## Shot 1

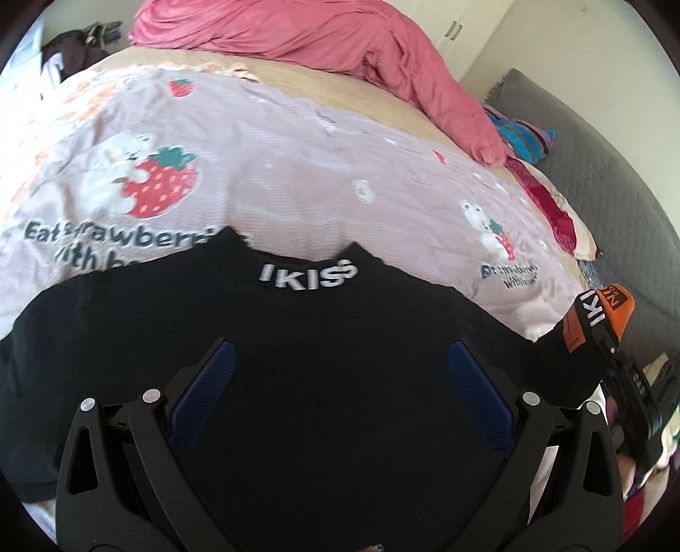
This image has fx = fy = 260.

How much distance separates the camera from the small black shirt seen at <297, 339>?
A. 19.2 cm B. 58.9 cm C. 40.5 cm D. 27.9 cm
A
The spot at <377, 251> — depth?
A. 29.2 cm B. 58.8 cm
A
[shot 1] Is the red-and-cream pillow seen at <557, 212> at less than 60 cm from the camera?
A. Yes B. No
B
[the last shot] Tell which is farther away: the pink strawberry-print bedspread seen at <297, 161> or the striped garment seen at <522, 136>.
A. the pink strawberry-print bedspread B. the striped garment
B
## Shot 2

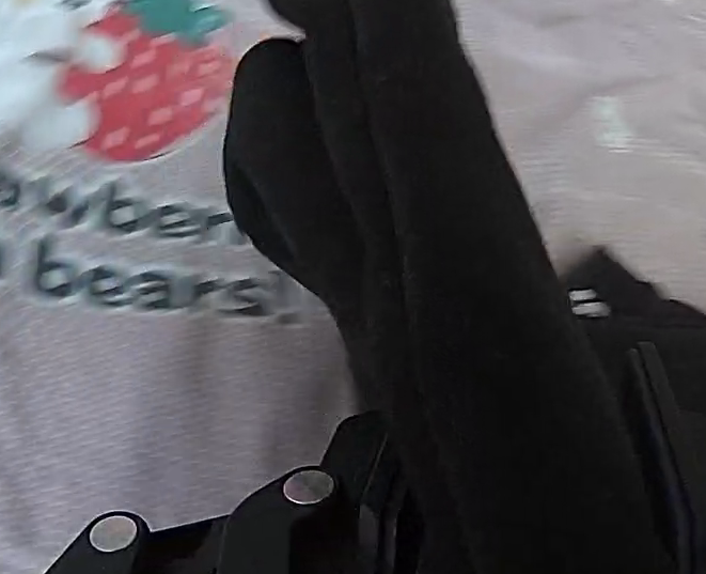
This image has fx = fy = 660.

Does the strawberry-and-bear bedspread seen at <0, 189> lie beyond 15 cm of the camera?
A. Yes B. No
A
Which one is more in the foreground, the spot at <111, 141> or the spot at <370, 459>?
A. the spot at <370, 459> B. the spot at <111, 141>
A
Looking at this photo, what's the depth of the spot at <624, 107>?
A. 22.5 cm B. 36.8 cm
B
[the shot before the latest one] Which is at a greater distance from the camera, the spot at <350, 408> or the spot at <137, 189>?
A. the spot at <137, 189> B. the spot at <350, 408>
A
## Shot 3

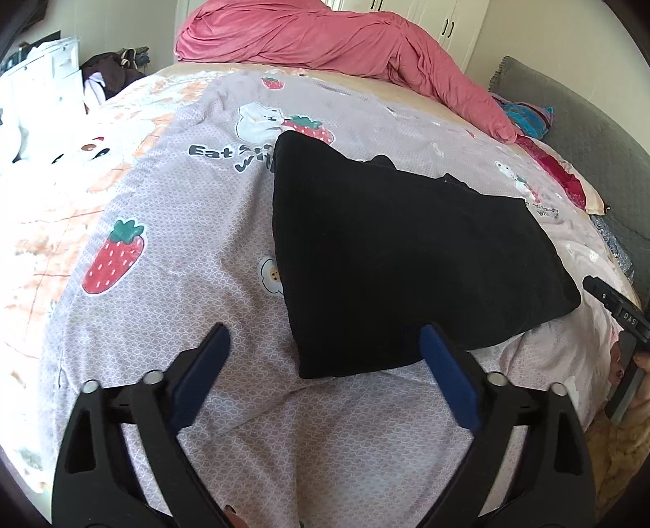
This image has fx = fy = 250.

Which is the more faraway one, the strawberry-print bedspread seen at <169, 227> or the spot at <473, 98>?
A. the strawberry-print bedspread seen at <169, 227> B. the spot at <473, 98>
B
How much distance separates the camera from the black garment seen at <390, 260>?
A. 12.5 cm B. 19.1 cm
B
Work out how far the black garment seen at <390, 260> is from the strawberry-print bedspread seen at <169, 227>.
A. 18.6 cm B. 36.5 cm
A
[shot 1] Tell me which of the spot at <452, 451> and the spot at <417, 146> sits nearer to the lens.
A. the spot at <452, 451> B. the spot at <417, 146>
A
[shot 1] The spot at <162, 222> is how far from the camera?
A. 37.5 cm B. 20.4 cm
B
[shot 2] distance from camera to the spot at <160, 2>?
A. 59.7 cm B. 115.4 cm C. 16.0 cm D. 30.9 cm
D
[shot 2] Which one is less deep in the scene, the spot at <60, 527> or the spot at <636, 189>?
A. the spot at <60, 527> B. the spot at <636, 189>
A
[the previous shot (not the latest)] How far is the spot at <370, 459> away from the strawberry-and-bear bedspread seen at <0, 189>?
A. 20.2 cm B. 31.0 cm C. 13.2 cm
A
